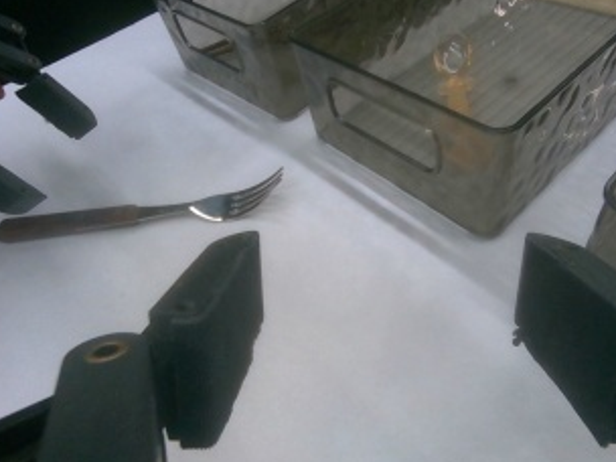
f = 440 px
How much distance separates the camera from the fork at x=138, y=215?
(A) 299 millimetres (B) 622 millimetres
(A)
Estimate depth: the spot at x=533, y=98.
(A) 1098 millimetres (B) 291 millimetres (C) 565 millimetres (D) 2133 millimetres
(B)
The fork at x=138, y=215 to the spot at x=73, y=187, how far?
(A) 152 millimetres (B) 78 millimetres (C) 294 millimetres (D) 569 millimetres
(B)
From this vantage point, how far off is the spot at x=142, y=146?
(A) 189 millimetres (B) 101 millimetres (C) 666 millimetres (D) 355 millimetres
(D)
As seen in the photo, which lies farther from the camera: the spot at x=542, y=408 or the spot at x=432, y=179?
(A) the spot at x=432, y=179 (B) the spot at x=542, y=408
(A)
Depth of the spot at x=521, y=394 from the viewer?
(A) 181 millimetres (B) 114 millimetres (C) 288 millimetres
(A)
Which of the two, the spot at x=365, y=169 or the spot at x=73, y=187, is further from the camera?
(A) the spot at x=73, y=187 (B) the spot at x=365, y=169
(A)
